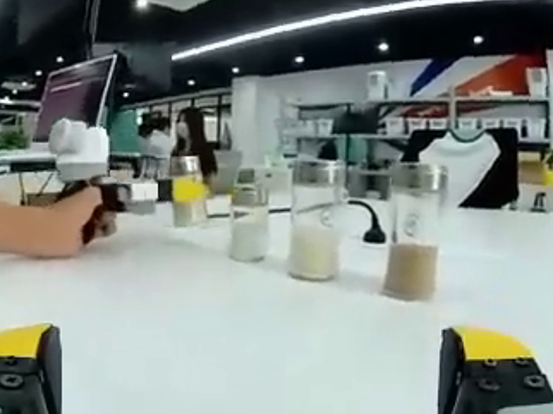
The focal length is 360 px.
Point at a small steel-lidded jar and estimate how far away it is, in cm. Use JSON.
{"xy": [191, 194], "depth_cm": 42.5}
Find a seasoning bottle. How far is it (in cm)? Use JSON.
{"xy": [316, 179], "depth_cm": 34.7}
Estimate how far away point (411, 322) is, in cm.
24.5
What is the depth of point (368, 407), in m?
0.148
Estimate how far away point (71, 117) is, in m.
0.835
